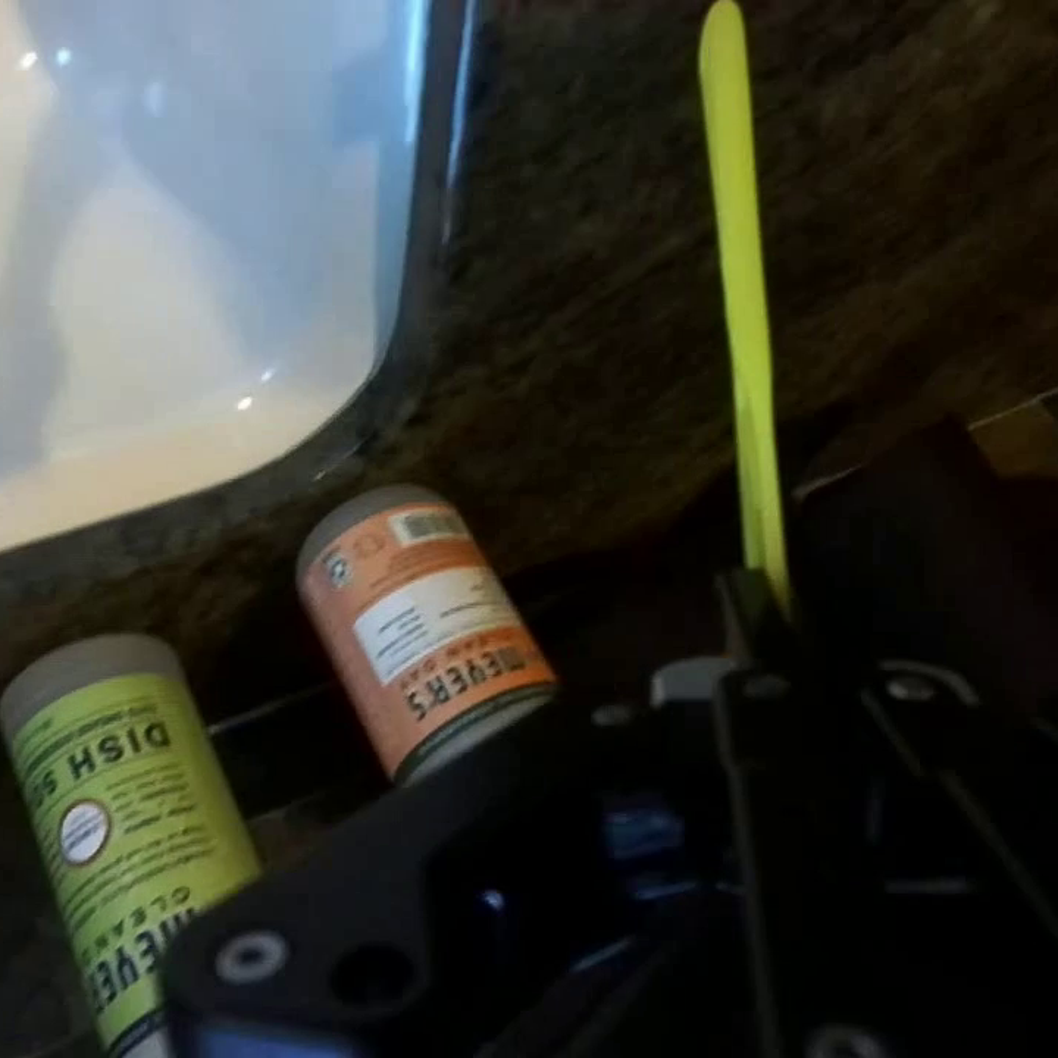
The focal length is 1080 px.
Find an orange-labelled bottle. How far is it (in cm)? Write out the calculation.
Pixel: (428, 632)
Opposite edges: (335, 668), (494, 574)
Size in the image = √((494 − 335)² + (668 − 574)²) = 185 px
True size ≈ 6.6 cm
Depth = focal length × true size ÷ size in the image = 1080 × 6.6 ÷ 185 = 38.5 cm
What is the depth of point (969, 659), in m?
0.488
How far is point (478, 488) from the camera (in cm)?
44.9
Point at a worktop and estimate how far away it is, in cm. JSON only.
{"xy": [584, 266], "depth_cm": 37.1}
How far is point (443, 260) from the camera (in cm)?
33.5
